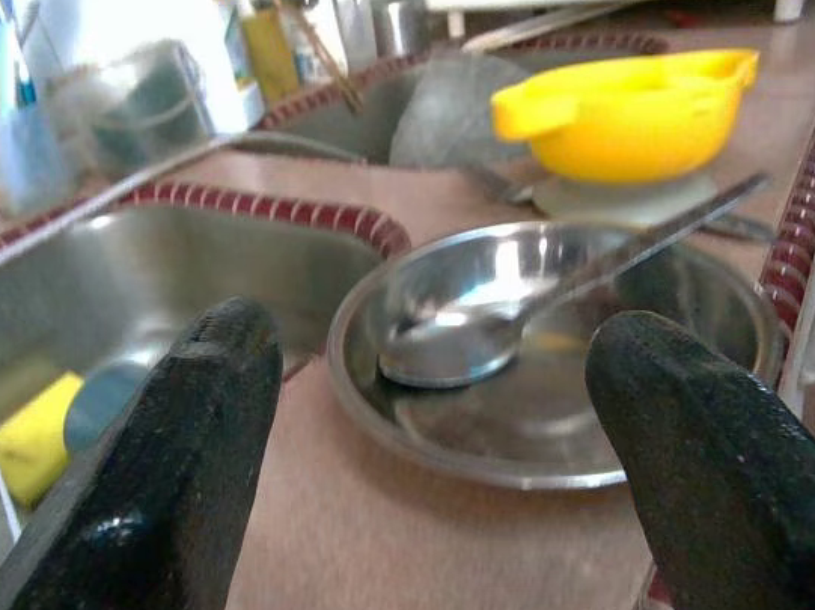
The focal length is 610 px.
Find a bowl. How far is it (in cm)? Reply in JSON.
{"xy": [644, 119], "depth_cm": 27.7}
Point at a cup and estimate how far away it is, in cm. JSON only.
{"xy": [17, 169], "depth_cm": 47.3}
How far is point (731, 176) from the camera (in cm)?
34.2
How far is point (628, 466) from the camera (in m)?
0.09
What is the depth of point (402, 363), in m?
0.23
